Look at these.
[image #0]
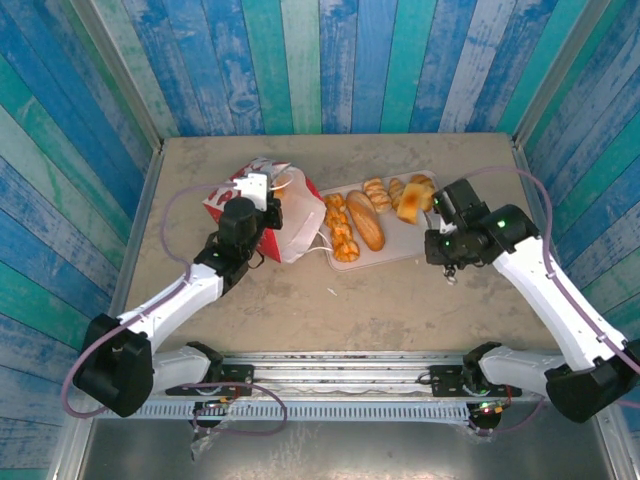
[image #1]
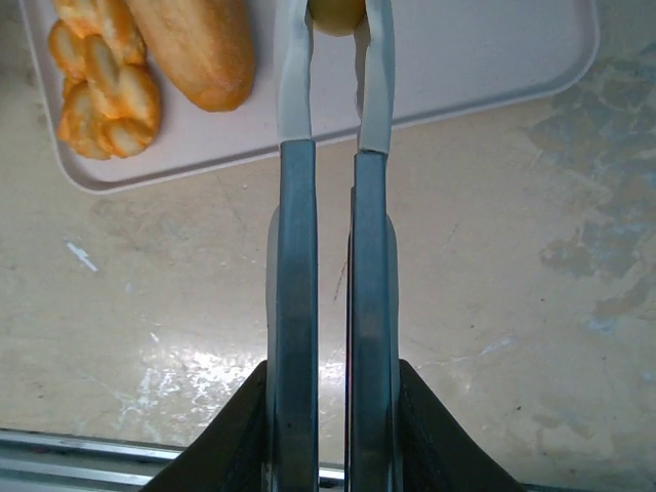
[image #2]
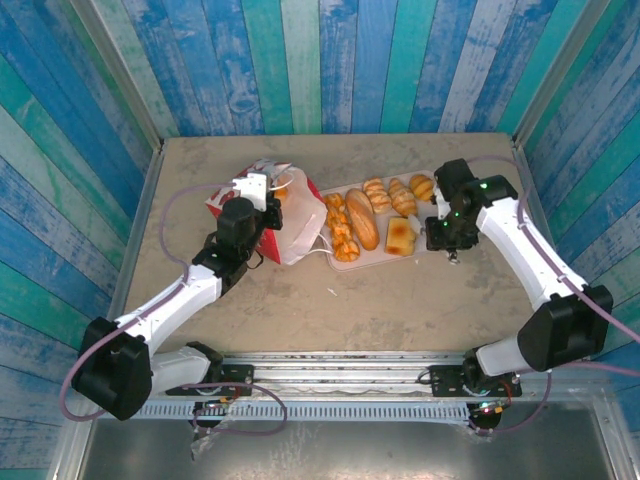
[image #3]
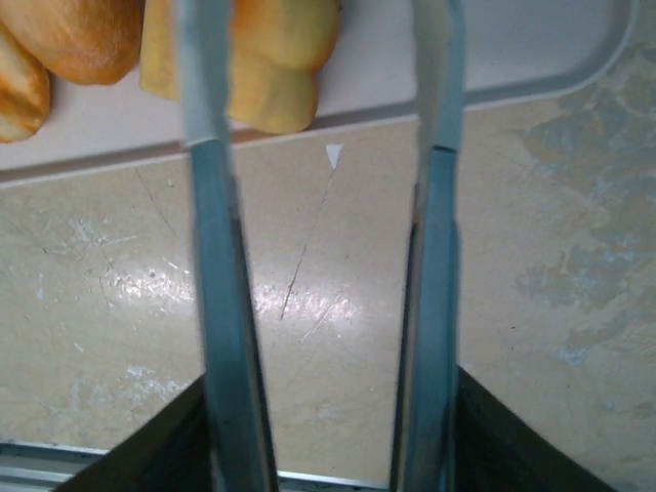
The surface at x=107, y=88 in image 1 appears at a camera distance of 27.2 centimeters.
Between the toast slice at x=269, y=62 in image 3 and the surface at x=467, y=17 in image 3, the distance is 10.6 centimeters.
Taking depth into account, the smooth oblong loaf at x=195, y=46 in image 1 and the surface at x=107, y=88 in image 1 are 7.6 centimeters apart.
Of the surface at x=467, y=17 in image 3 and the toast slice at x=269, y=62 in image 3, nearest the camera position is the toast slice at x=269, y=62 in image 3.
